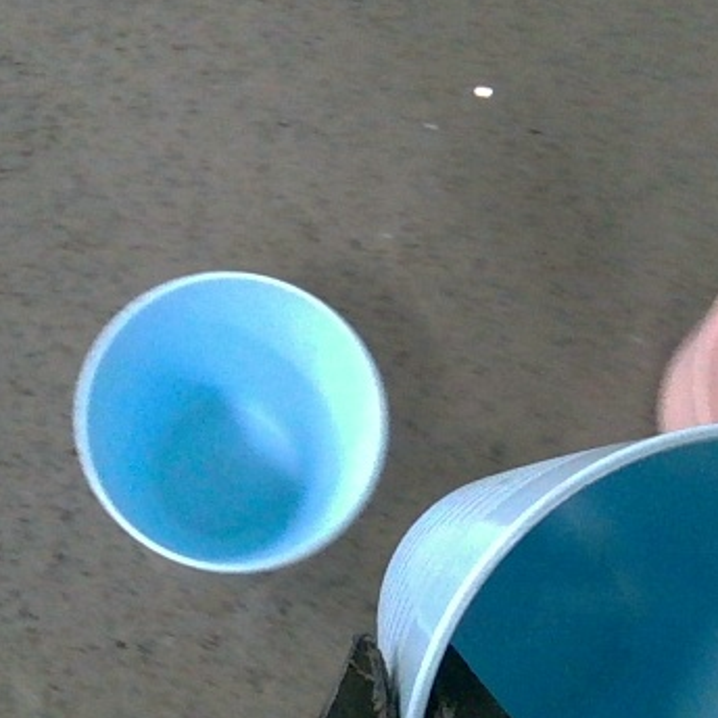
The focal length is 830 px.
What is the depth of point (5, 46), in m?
0.30
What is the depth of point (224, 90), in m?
0.31
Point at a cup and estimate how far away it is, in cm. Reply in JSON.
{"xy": [230, 397], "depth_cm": 28.6}
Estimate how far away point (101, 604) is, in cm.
26.9
